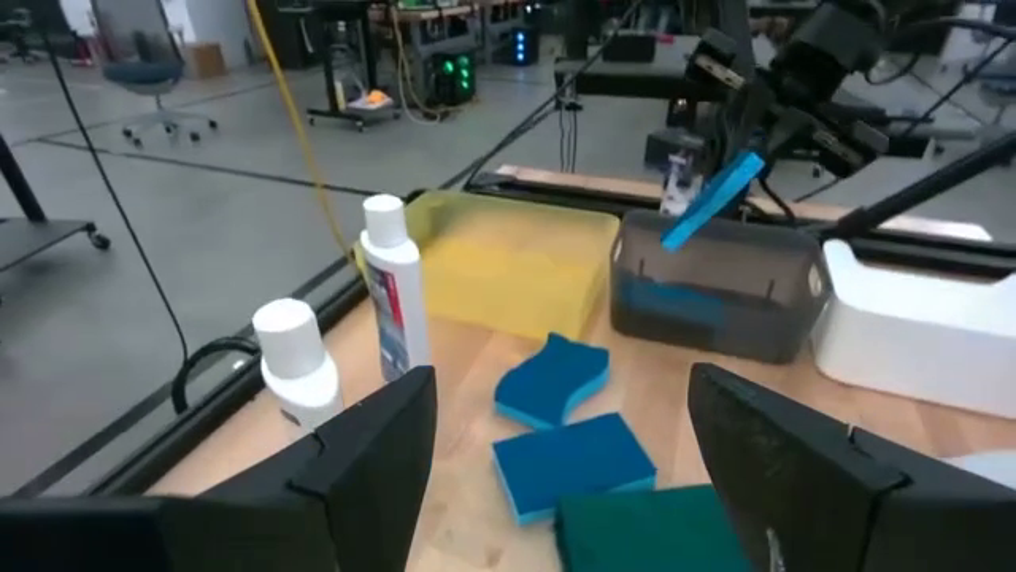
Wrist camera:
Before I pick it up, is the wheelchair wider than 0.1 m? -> I don't see a wheelchair.
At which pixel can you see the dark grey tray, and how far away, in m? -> <716, 302>, 0.47 m
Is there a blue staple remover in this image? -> No
